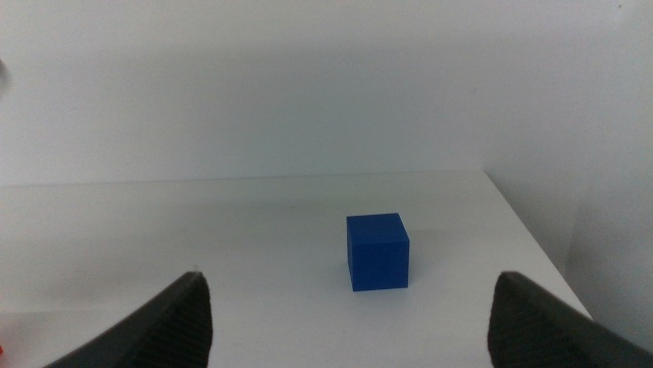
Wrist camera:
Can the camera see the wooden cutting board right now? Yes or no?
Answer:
No.
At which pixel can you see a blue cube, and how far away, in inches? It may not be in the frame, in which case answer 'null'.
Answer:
(x=378, y=251), 15.5 inches
